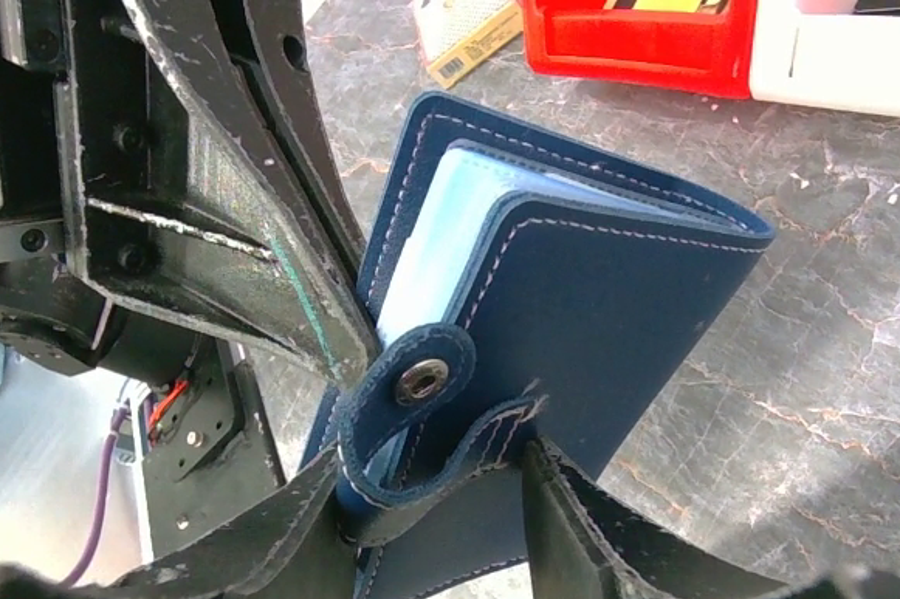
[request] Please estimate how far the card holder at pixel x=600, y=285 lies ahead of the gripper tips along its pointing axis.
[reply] 0.8 centimetres
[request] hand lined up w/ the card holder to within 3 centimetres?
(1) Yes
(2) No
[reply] 2
